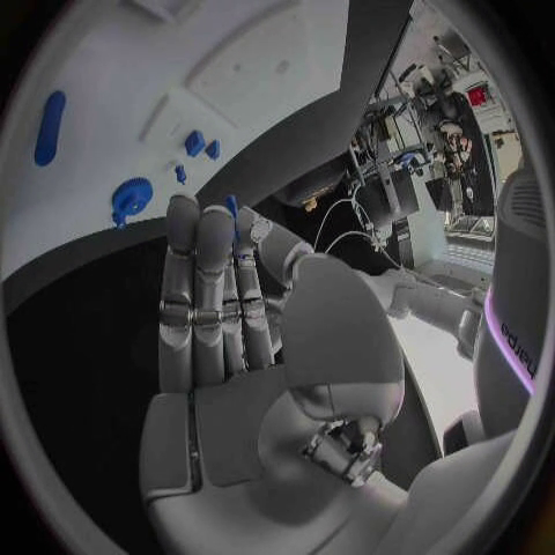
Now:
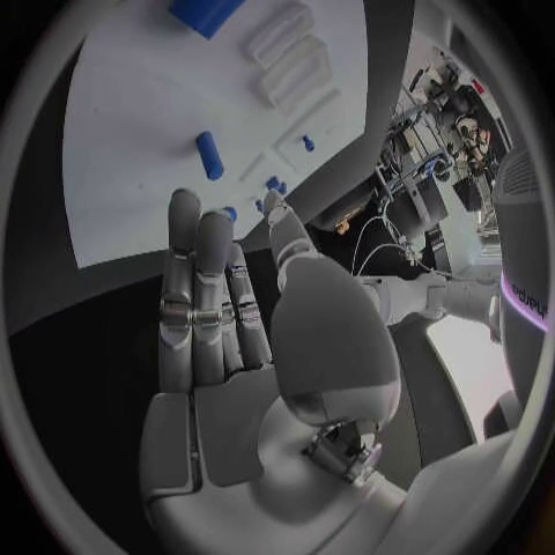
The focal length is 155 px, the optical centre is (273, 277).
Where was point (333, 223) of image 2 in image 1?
[300, 199]
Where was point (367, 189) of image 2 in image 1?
[339, 168]
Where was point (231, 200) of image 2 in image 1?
[141, 170]
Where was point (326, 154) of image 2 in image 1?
[282, 108]
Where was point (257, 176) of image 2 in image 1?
[169, 133]
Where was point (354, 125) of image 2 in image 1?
[325, 72]
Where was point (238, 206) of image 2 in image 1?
[156, 176]
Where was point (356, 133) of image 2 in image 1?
[328, 87]
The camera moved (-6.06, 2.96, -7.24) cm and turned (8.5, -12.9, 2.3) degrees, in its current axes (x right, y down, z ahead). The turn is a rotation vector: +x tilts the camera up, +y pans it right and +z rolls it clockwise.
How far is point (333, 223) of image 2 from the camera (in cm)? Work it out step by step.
Same point in image 1: (300, 199)
Lens distortion: too large to triangulate
Depth ≈ 157.0 cm
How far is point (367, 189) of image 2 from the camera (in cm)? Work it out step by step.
Same point in image 1: (339, 168)
Lens distortion: too large to triangulate
Depth ≈ 123.1 cm
